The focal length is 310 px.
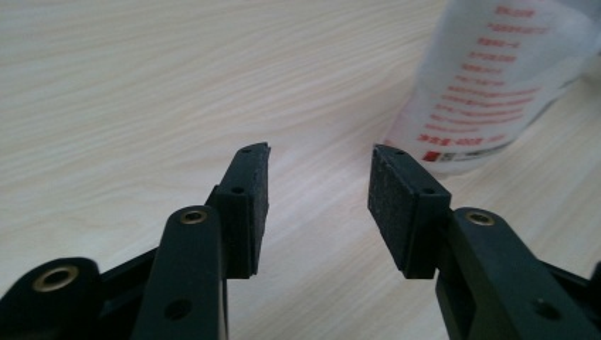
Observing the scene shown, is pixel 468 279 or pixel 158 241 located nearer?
pixel 468 279

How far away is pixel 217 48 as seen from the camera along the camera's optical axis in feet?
0.847

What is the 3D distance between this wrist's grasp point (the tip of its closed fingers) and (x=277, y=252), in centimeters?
5.6

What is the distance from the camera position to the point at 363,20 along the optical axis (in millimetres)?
331

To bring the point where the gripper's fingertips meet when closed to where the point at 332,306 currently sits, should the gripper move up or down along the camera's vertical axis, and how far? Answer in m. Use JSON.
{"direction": "down", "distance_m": 0.055}

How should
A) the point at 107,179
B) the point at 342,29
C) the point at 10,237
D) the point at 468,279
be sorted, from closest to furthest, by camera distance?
the point at 468,279 → the point at 10,237 → the point at 107,179 → the point at 342,29

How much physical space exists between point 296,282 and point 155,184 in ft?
0.304

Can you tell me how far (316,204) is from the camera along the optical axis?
6.87 inches

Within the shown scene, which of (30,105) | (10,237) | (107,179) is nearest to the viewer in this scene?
(10,237)

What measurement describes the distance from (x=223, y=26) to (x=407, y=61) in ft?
0.575

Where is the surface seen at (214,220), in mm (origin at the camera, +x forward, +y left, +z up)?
(71, 20, -12)

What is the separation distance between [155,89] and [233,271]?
0.579ft

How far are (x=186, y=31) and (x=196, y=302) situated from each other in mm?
274

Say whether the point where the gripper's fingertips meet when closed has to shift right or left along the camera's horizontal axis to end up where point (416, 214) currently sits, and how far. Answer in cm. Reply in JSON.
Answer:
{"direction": "right", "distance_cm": 2.0}

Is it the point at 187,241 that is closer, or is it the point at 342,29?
the point at 187,241

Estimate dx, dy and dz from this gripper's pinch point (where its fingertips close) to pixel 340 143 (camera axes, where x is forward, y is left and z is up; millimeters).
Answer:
(94, -18, 25)

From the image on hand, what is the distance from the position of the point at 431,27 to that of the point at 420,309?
0.318m

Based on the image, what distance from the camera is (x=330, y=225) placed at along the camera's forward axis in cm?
16.7

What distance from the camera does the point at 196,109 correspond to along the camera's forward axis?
0.685ft

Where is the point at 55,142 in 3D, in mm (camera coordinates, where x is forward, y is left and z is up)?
(176, 141, 16)

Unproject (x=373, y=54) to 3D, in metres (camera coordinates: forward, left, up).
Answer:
(0.288, -0.069, 0.109)

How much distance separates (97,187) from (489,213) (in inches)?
6.94

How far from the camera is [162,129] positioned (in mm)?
193

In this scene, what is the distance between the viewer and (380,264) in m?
0.157

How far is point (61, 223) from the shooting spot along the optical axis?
0.482 ft

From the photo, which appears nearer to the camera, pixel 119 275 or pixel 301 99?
pixel 119 275

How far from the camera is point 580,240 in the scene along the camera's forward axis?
0.609 ft
